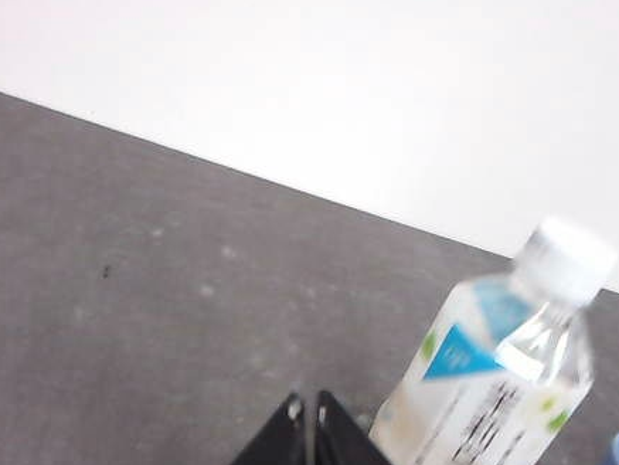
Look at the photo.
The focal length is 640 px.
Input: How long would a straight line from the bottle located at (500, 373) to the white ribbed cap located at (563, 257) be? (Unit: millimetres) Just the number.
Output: 46
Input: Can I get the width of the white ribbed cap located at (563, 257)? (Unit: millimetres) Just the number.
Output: 29
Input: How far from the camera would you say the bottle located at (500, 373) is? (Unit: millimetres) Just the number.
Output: 228
